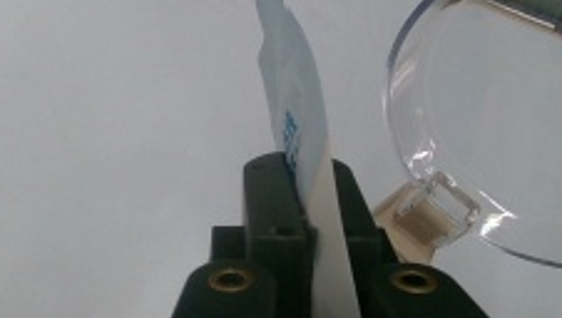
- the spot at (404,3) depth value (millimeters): 329
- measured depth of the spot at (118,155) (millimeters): 247
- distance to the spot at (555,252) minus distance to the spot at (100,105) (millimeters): -119
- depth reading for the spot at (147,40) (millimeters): 276
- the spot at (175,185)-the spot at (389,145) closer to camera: spot at (175,185)
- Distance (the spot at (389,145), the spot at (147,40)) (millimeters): 135
